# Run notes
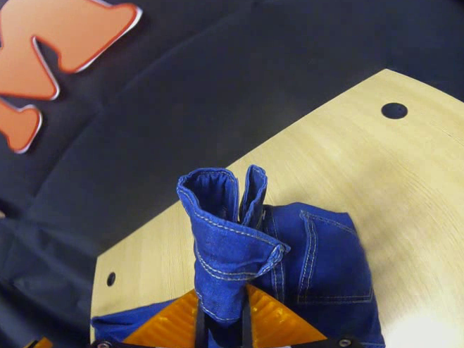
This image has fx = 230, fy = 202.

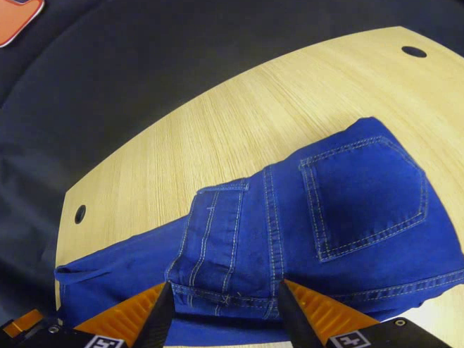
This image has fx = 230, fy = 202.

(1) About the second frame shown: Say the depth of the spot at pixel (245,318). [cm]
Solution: Roughly 17.0 centimetres
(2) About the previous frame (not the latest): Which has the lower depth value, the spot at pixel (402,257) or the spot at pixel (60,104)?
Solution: The spot at pixel (402,257)
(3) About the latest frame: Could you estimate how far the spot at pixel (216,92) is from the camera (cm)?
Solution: Roughly 44.1 centimetres
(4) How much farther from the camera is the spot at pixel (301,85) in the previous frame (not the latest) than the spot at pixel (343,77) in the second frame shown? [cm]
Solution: 10.0 centimetres
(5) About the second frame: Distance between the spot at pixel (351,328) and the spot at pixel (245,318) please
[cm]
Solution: Roughly 12.9 centimetres
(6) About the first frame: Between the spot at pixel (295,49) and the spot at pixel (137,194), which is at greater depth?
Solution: The spot at pixel (137,194)
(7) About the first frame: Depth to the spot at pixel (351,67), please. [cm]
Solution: Roughly 41.2 centimetres
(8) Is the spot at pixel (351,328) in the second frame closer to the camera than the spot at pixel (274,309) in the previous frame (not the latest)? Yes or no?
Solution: Yes
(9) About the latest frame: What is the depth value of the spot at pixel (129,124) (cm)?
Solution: Roughly 46.2 centimetres
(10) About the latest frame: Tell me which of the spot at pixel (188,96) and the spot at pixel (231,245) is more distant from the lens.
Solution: The spot at pixel (188,96)
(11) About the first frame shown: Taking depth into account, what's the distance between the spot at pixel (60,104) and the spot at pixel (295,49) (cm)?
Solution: Roughly 42.6 centimetres
